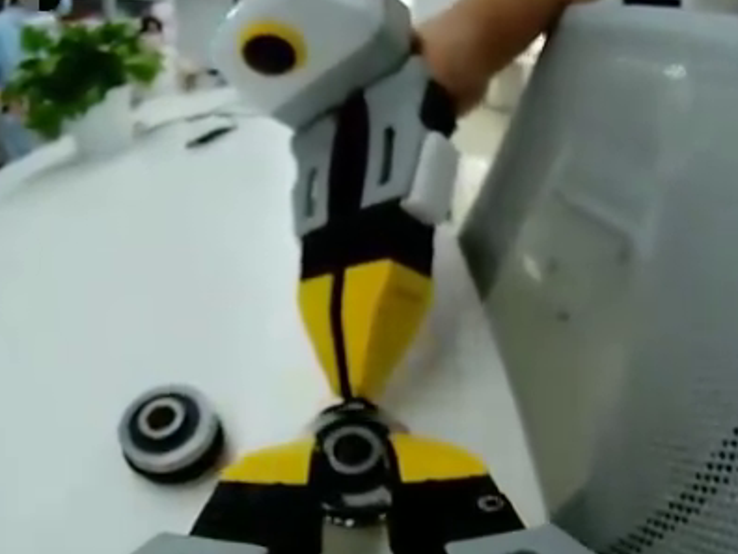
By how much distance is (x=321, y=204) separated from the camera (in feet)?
0.54

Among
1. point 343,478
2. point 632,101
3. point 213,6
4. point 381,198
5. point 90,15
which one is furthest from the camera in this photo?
point 213,6

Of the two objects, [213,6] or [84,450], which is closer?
[84,450]

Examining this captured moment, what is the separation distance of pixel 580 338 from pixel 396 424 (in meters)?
0.10

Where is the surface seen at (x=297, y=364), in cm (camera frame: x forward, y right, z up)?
(18.3, -3.3, -4.2)

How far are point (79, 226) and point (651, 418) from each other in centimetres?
48.0

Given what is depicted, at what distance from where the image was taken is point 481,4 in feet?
0.65

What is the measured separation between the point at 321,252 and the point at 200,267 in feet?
0.46

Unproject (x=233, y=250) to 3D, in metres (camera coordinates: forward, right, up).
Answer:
(0.278, -0.098, 0.019)

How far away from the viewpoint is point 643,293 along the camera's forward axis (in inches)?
5.81

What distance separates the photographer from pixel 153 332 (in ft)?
0.66

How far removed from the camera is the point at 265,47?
0.13 meters

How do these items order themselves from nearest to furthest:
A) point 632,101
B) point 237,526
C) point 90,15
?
point 237,526
point 632,101
point 90,15

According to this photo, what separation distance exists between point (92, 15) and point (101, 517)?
3866 mm

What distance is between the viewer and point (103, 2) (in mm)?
2189

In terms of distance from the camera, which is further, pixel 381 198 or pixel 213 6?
pixel 213 6

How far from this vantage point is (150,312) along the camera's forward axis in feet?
0.71

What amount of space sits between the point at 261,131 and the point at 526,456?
636 mm

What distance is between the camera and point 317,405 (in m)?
0.16

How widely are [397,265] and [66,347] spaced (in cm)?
20.2

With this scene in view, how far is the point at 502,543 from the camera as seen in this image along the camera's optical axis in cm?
5.6

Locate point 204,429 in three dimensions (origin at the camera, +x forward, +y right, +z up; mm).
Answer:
(130, -60, -57)

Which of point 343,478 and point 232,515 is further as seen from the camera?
point 343,478
